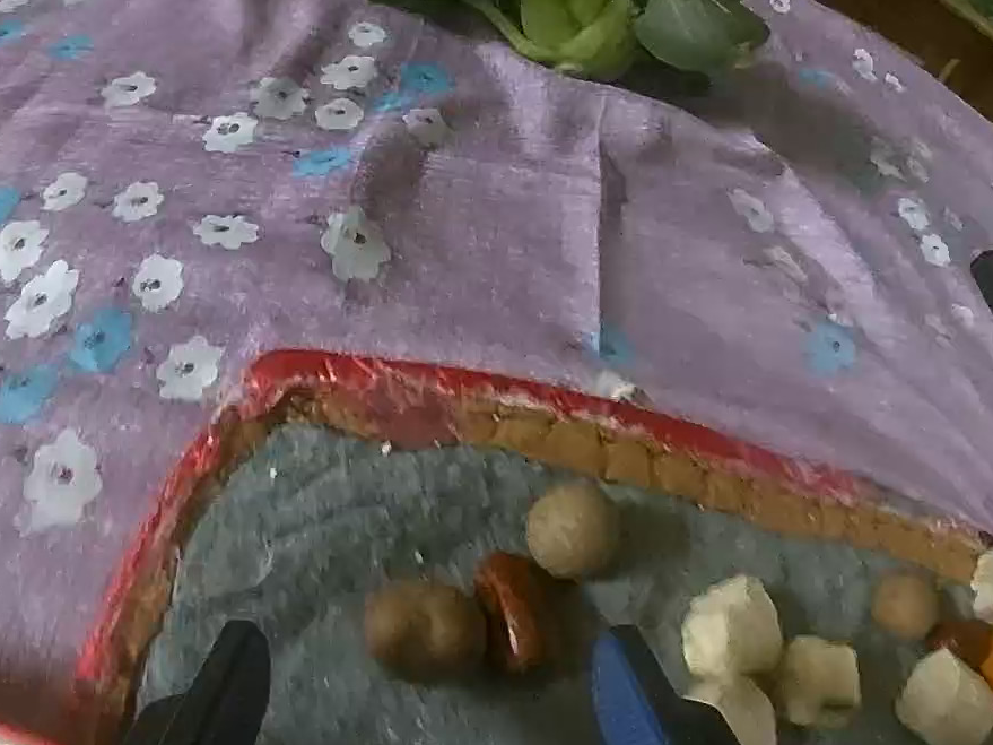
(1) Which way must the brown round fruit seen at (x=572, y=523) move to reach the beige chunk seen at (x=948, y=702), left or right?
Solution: Right.
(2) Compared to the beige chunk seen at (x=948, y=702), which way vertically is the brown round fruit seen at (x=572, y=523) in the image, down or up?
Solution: Up.
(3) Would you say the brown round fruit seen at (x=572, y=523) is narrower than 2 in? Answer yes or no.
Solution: Yes.
